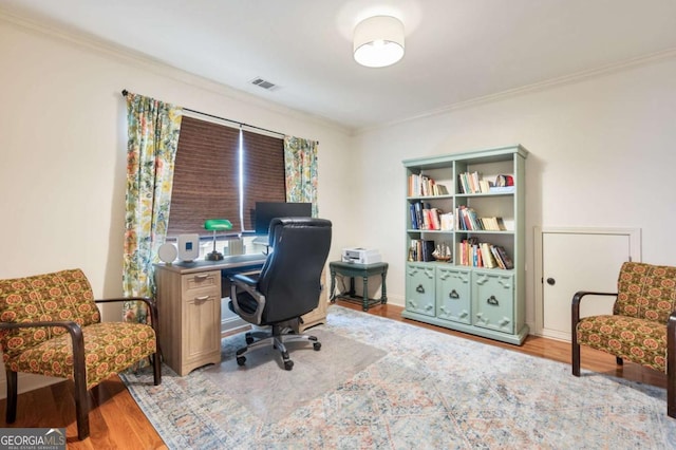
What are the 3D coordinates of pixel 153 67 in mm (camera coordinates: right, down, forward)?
(-1574, -1348, 2621)

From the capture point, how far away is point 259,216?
318 centimetres

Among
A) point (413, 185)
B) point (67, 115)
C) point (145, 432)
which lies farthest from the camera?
point (413, 185)

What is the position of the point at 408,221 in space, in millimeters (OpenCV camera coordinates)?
(827, -44, 3613)

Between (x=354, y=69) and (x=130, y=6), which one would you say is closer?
(x=130, y=6)

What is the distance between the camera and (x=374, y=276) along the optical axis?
167 inches

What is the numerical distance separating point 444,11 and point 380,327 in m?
2.76

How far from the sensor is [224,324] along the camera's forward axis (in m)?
3.10

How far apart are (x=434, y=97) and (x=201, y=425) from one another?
3486 mm

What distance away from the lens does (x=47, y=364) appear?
1.61 metres

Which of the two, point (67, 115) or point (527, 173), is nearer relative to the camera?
point (67, 115)

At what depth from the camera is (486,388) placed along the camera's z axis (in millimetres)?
2055

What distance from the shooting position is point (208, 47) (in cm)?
238

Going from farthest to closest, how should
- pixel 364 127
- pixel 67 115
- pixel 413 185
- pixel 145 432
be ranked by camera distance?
1. pixel 364 127
2. pixel 413 185
3. pixel 67 115
4. pixel 145 432

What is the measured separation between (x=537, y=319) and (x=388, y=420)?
2155 millimetres

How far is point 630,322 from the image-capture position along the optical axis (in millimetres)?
2021

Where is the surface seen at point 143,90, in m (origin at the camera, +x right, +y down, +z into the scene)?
(-1.64, -1.13, 2.58)

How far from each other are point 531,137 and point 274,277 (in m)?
2.85

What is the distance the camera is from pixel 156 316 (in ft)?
7.08

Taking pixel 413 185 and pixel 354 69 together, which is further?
pixel 413 185

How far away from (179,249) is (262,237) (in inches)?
38.4

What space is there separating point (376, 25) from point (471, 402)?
7.95ft

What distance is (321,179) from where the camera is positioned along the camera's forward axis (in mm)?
4148
